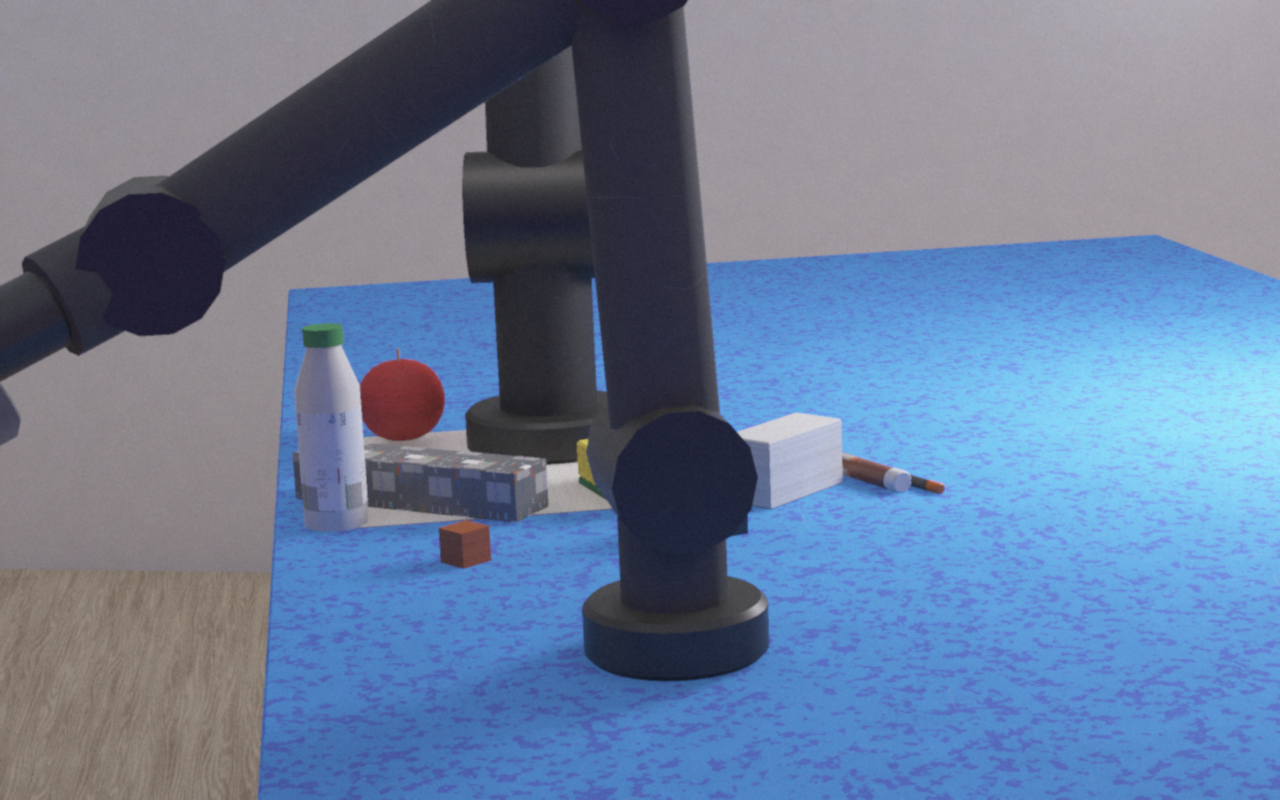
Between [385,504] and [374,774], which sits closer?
[374,774]

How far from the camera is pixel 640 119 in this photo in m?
1.254

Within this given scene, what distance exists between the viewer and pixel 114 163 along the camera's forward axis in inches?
174.66

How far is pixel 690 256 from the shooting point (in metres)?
1.281

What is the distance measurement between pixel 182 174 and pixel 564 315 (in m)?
0.556

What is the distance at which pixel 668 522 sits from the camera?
129.1 centimetres

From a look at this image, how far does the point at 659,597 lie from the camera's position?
131.8cm

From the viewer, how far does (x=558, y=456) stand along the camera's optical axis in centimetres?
182.3

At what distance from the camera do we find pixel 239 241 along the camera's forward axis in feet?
4.321

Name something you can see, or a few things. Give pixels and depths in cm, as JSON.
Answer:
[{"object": "block", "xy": [464, 544], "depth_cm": 154.7}, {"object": "bottle", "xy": [330, 434], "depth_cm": 163.9}]

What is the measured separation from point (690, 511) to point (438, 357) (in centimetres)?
104.1

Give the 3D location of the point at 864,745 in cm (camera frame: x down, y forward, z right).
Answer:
(18.5, 119.5, 12.0)

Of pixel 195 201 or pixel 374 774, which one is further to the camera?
pixel 195 201

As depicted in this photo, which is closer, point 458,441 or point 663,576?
point 663,576

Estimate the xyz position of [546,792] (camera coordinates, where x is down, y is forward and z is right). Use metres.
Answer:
(0.203, 1.150, -0.048)

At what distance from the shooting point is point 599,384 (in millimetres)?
2135

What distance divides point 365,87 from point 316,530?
0.479 m

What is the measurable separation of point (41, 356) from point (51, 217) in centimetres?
330.5
